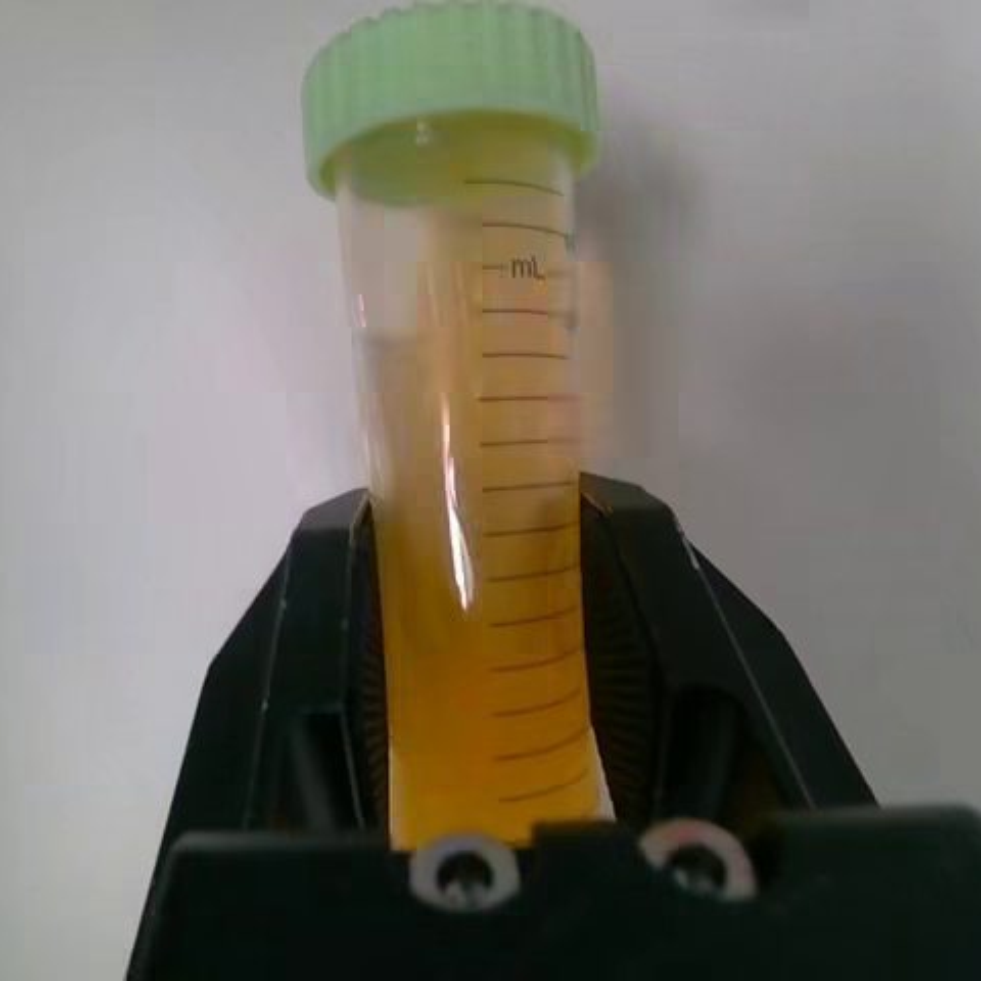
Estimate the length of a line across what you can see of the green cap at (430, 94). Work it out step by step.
True size ≈ 3.2 cm
Edges: (303, 107), (593, 78)
Size in pixels = √((593 − 303)² + (107 − 78)²) = 291 px
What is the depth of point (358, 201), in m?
0.089
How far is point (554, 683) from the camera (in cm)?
9.0
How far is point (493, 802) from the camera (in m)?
0.089
